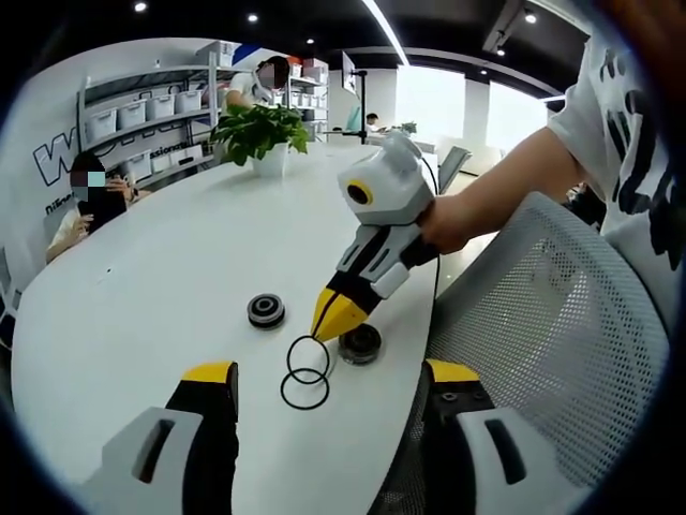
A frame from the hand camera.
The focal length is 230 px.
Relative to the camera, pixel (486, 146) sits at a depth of 392.1 centimetres.
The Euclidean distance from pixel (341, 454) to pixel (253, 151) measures 84.3 centimetres.
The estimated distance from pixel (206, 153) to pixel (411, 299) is 303.4 centimetres.
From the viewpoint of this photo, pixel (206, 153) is 228.0 centimetres away.
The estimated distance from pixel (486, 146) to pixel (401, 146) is 560.7 centimetres.
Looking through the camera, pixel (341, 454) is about 13.3 centimetres away.
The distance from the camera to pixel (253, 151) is 69.8 centimetres.
